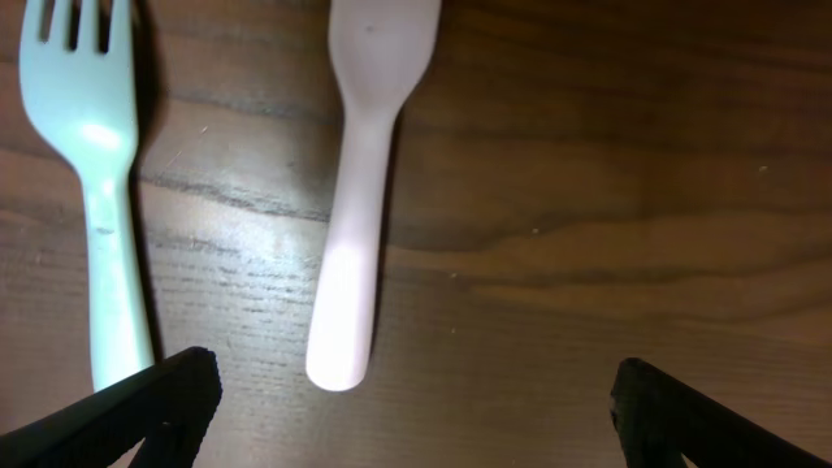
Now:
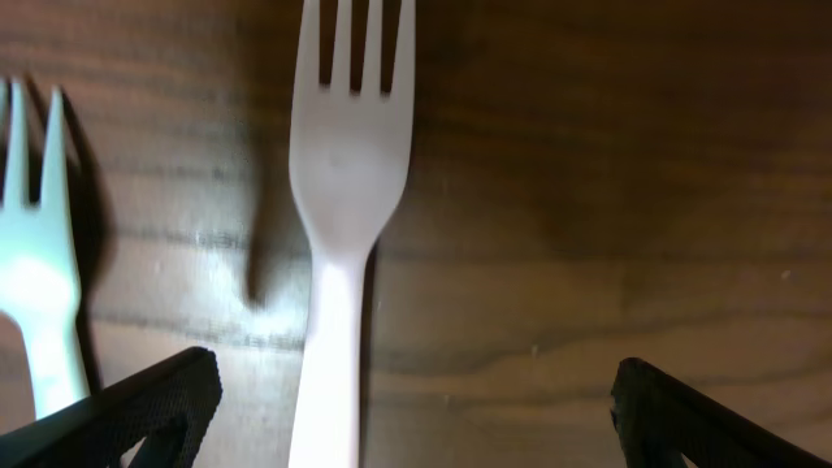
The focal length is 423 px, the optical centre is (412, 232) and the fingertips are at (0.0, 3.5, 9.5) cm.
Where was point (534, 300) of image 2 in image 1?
[539, 181]
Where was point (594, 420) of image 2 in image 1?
[584, 306]
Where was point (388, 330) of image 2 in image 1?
[405, 203]
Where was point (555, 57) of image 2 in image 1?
out of view
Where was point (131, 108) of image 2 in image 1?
out of view
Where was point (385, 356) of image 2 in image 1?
[401, 230]
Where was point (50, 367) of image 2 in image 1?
[103, 219]
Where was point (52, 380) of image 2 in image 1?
[104, 231]
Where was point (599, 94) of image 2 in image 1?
out of view
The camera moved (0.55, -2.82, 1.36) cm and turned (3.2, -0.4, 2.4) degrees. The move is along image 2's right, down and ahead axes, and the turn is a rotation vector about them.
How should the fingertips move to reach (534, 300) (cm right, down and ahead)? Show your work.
In image 1: (539, 181)
Lens distortion: small
Corrected for the turn = (539, 181) rotated by (-3.2, 0.4, -2.4) degrees = (540, 199)
Disparity in y = 199 - 300 = -101 px
Pixels from centre = 199 - 232 = -33 px
Depth = (focal length * move down - pixels from centre * move ahead) / disparity = (423 * (-2.82) - (-33) * 1.36) / (-101) = (-1192.86 - (-44.88)) / (-101) = -1147.98 / (-101) = 11.4 cm
Right of the camera = (x - centre x) * depth / focal length = (534 - 412) * 11.4 / 423 = 3.3 cm
Down from the camera = (y - centre y) * depth / focal length = (300 - 232) * 11.4 / 423 = 1.8 cm
From the fingertips = (right, down, depth) - fingertips = (3.3, 1.8, 11.4) - (0.0, 3.5, 9.5) = (3.3, -1.7, 1.9) cm
Between the fingers? no
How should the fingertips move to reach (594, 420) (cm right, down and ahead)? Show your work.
In image 1: (584, 306)
Lens distortion: small
Corrected for the turn = (584, 306) rotated by (-3.2, 0.4, -2.4) degrees = (593, 323)
Disparity in y = 323 - 420 = -97 px
Pixels from centre = 323 - 232 = 91 px
Depth = (focal length * move down - pixels from centre * move ahead) / disparity = (423 * (-2.82) - 91 * 1.36) / (-97) = (-1192.86 - 123.76) / (-97) = -1316.62 / (-97) = 13.6 cm
Right of the camera = (x - centre x) * depth / focal length = (594 - 412) * 13.6 / 423 = 5.9 cm
Down from the camera = (y - centre y) * depth / focal length = (420 - 232) * 13.6 / 423 = 6.0 cm
From the fingertips = (right, down, depth) - fingertips = (5.9, 6.0, 13.6) - (0.0, 3.5, 9.5) = (5.9, 2.5, 4.1) cm
Between the fingers? no
